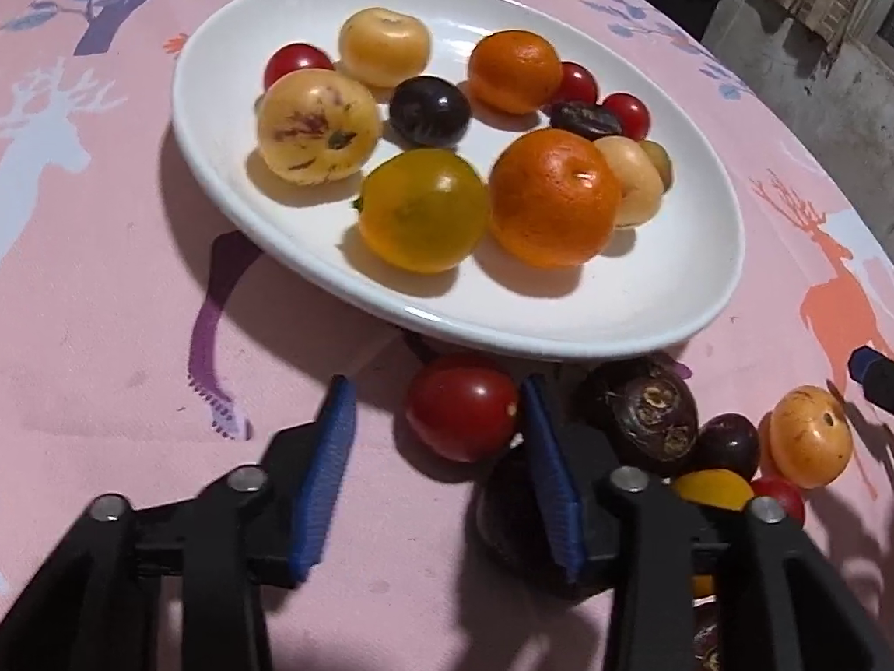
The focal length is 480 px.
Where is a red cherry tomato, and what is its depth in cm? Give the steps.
Location: (462, 403)
Edge pixels: (407, 402), (516, 412)
Apparent size = √((516 - 407)² + (412 - 402)²) = 109 px
Real size ≈ 2.7 cm
Distance from the camera = focal length × real size / apparent size = 480 × 2.7 / 109 = 11.9 cm
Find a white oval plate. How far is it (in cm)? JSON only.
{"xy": [660, 283], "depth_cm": 18.0}
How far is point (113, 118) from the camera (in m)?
0.168
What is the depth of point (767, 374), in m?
0.182
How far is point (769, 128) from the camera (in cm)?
38.2
